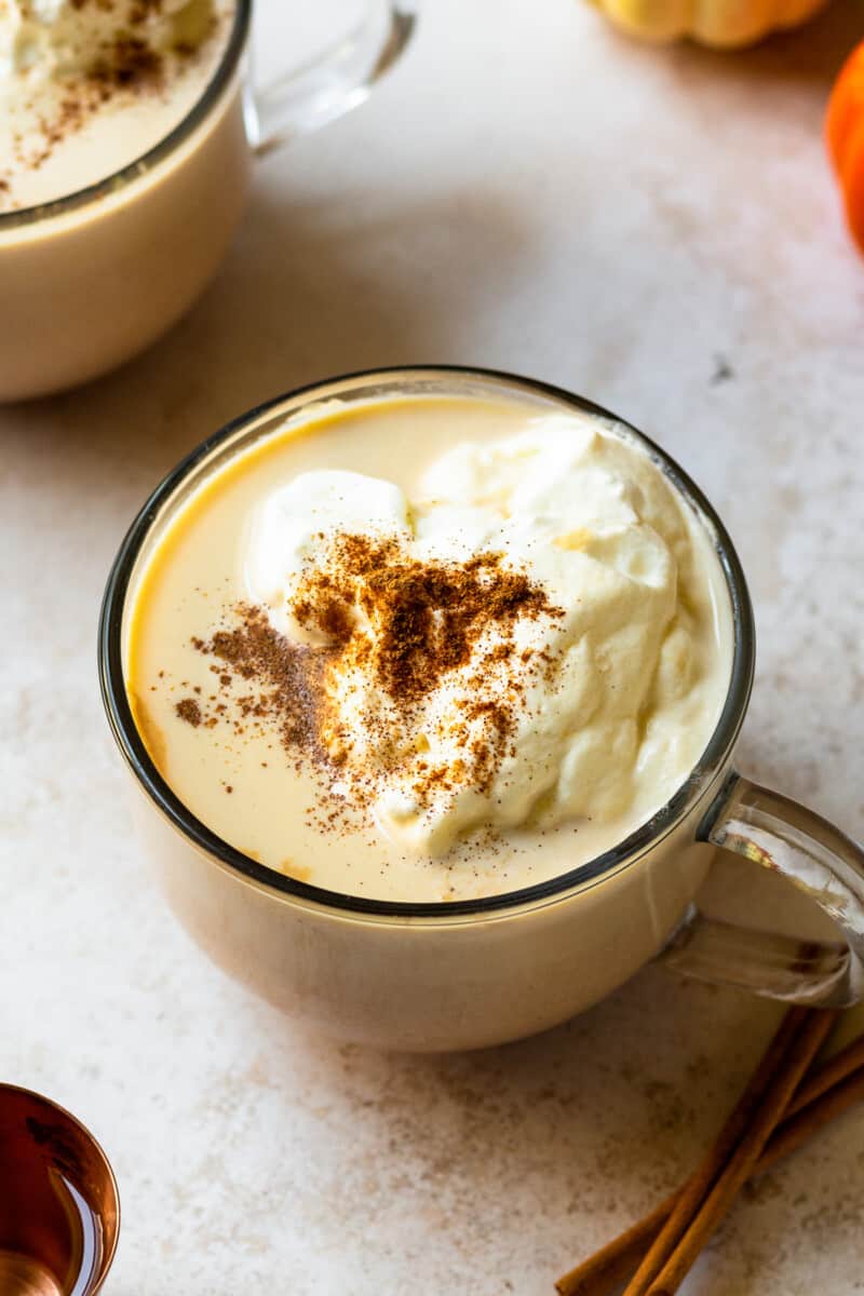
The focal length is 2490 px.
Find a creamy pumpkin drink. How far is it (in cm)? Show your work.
Position in the image: (432, 644)
Edges: (131, 680), (727, 613)
Apparent size = sqrt((727 - 131)^2 + (680 - 613)^2) = 600 px
Physical size: about 9.1 cm
Depth = focal length * physical size / apparent size = 2490 * 9.1 / 600 = 37.8 cm
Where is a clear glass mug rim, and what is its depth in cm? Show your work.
Position in the image: (426, 908)
Edges: (98, 665), (746, 691)
Apparent size = sqrt((746 - 98)^2 + (691 - 665)^2) = 649 px
Physical size: about 9.6 cm
Depth = focal length * physical size / apparent size = 2490 * 9.6 / 649 = 36.8 cm
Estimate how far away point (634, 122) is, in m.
0.547
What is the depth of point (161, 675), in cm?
38.5
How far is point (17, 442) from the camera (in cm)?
49.7
